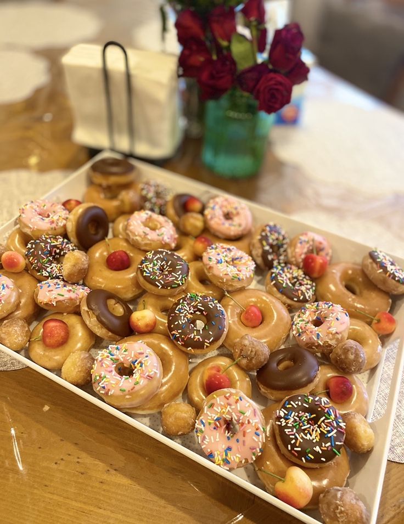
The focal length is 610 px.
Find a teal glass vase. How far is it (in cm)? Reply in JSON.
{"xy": [235, 135], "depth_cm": 82.9}
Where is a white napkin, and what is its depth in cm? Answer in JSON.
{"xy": [143, 96], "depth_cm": 78.2}
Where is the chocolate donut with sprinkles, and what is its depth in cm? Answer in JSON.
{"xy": [309, 430], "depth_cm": 51.7}
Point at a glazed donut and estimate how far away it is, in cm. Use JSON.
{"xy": [282, 464], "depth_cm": 52.0}
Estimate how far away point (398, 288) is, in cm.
63.9
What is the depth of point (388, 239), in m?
0.805
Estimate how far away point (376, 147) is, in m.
0.977
